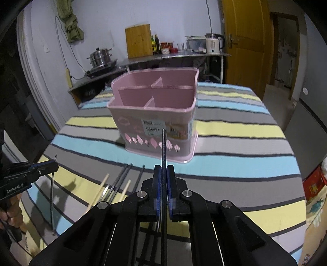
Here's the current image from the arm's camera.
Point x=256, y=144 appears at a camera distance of 21.5 centimeters.
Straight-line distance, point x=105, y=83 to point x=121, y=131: 127.0 centimeters.
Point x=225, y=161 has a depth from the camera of 20.5 centimeters.
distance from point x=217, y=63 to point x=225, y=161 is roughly 150.9 centimeters
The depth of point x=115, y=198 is 18.5 centimeters.
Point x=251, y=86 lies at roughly 139.7 centimeters from the camera.
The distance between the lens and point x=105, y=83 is 123.2 centimeters.
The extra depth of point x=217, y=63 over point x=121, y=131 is 104.3 centimeters.
